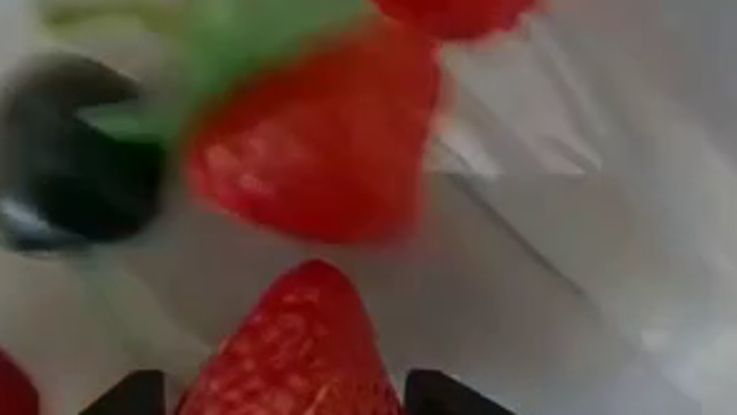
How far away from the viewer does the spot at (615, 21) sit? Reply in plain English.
The z-distance from the camera to the spot at (615, 21) is 124mm.

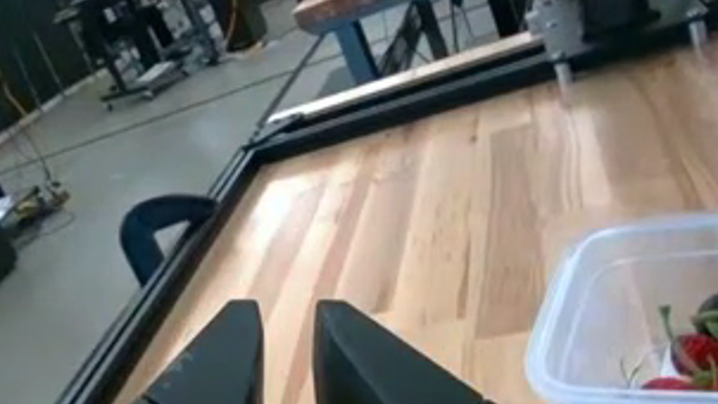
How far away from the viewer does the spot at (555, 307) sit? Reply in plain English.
The z-distance from the camera to the spot at (555, 307) is 327mm.

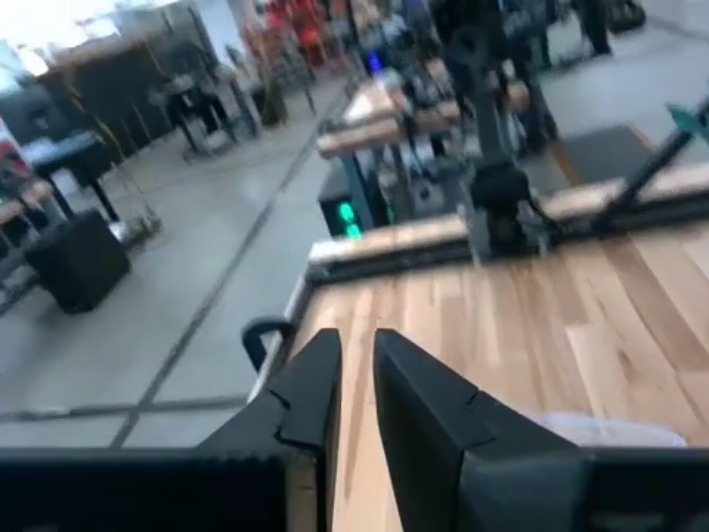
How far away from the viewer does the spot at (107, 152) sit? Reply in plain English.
The z-distance from the camera to the spot at (107, 152) is 4007mm.

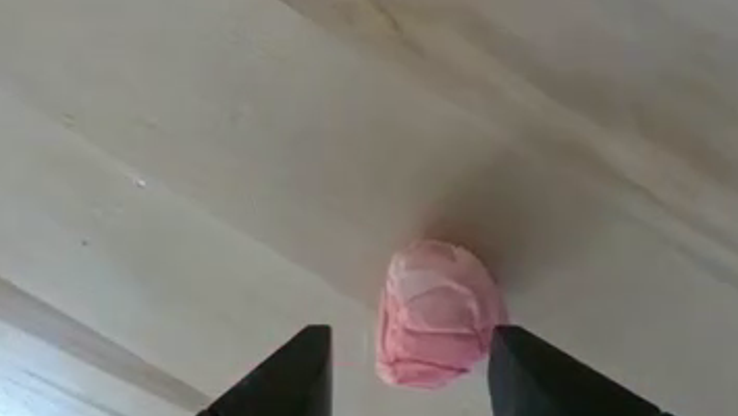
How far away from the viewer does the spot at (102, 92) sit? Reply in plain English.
The z-distance from the camera to the spot at (102, 92) is 145mm.

